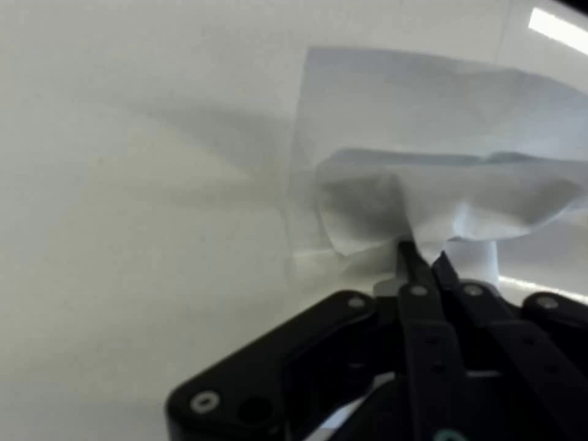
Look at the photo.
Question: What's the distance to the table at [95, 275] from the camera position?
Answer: roughly 0.150 m

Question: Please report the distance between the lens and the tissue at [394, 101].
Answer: roughly 0.156 m

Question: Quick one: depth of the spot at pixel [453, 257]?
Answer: roughly 0.170 m

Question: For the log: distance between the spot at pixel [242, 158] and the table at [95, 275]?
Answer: roughly 0.060 m

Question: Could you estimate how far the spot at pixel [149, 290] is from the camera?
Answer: roughly 0.154 m

